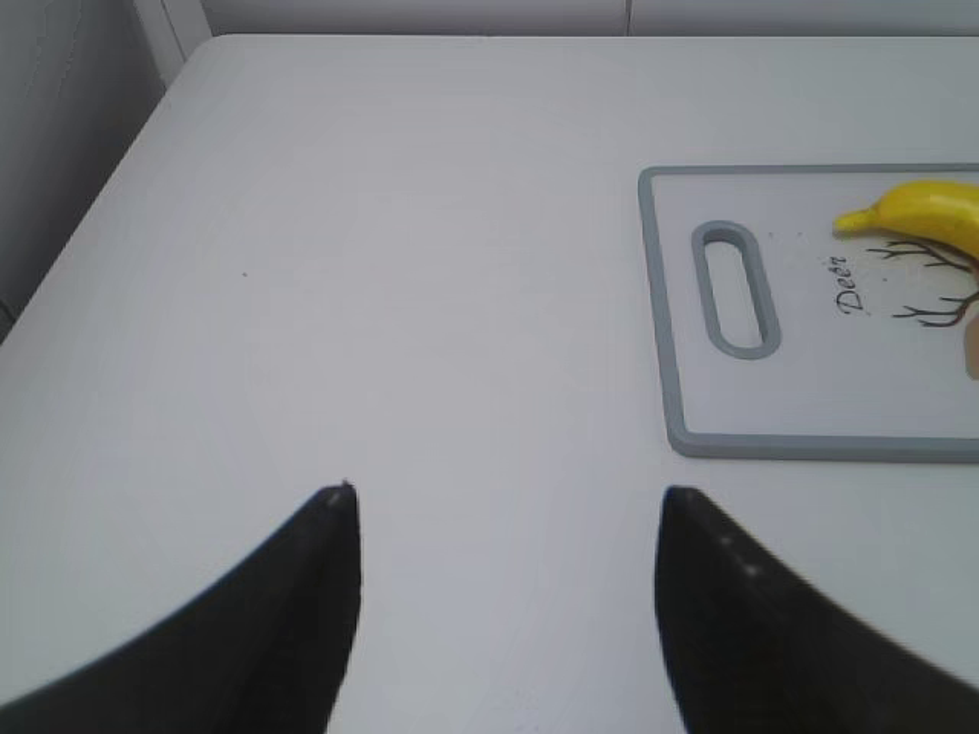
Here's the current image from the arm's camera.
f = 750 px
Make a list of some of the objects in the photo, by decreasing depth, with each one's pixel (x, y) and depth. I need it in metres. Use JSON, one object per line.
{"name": "yellow banana", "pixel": [943, 211], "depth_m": 0.440}
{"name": "gray cutting board", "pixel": [779, 337], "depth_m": 0.416}

